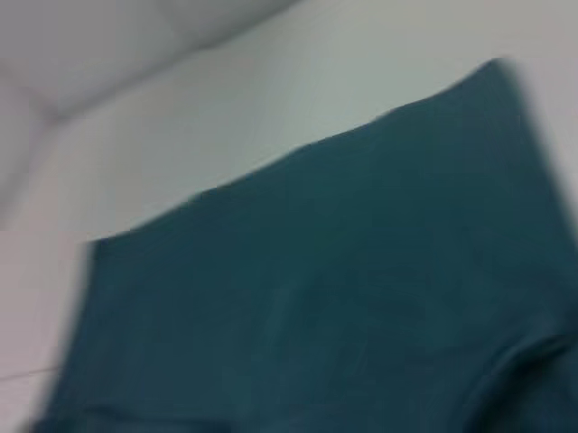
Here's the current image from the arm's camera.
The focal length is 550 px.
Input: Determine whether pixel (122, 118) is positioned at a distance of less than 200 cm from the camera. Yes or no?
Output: yes
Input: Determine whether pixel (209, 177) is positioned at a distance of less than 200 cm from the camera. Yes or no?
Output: yes
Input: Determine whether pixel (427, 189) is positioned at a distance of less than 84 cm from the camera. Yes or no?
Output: yes
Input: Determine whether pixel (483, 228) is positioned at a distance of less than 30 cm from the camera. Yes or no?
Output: no
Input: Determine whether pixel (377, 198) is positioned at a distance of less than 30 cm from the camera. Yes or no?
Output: no
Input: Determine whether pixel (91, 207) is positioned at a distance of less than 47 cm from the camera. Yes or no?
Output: no
